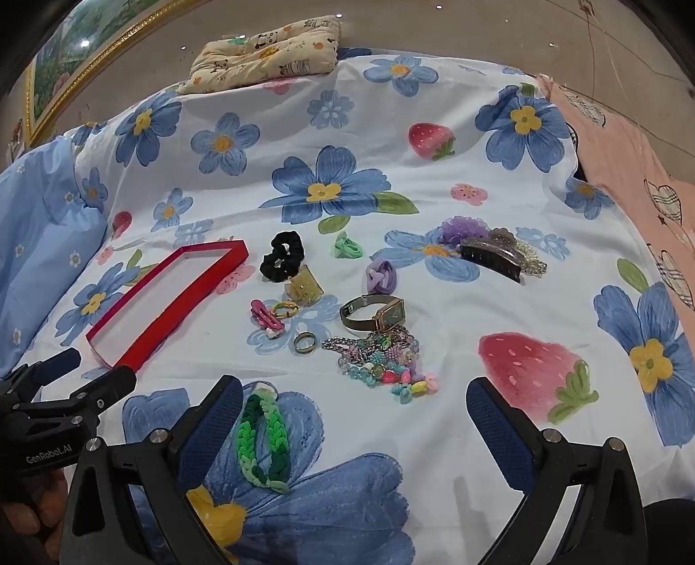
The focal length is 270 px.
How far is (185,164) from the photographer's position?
0.582m

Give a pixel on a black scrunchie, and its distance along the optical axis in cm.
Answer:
(281, 255), 38.1 cm

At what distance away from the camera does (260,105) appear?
55.0 cm

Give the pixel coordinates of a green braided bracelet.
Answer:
[263,438]

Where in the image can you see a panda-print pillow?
[268, 49]

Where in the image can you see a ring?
[303,341]

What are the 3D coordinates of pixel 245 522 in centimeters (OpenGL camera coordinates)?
(-6.5, -14.7, -11.1)

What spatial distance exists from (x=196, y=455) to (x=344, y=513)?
0.354ft

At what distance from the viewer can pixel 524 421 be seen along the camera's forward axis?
67 millimetres

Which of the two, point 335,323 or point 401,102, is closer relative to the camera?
point 335,323

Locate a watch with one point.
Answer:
(375,313)

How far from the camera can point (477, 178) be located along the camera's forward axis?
0.540m

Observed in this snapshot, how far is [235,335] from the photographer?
0.286 m

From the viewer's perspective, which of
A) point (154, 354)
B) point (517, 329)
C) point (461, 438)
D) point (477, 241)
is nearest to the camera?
point (461, 438)

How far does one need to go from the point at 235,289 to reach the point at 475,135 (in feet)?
2.040

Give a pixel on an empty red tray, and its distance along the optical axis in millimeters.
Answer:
(179,301), 317 millimeters

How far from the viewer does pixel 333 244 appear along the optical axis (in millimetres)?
416

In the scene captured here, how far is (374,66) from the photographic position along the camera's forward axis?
0.527m

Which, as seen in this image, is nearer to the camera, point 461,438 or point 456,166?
point 461,438

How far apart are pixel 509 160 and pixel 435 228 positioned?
12.42 inches

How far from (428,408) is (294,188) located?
1.834ft

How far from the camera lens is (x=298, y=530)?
0.109 metres

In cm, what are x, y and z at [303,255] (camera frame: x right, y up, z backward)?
(-6.3, 3.8, -38.5)
